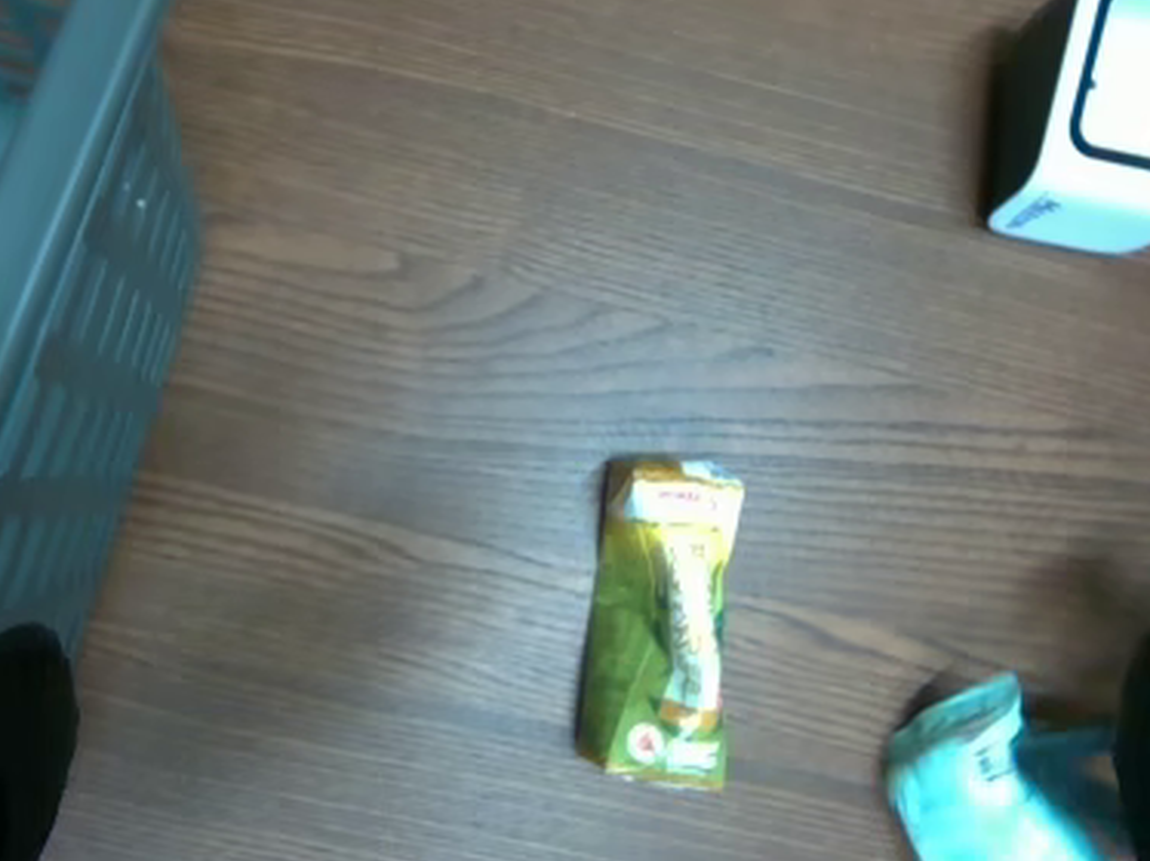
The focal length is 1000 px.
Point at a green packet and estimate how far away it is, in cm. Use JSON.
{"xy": [653, 674], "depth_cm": 41.9}
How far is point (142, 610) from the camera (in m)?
0.427
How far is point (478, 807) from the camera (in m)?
0.434
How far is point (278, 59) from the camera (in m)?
0.478
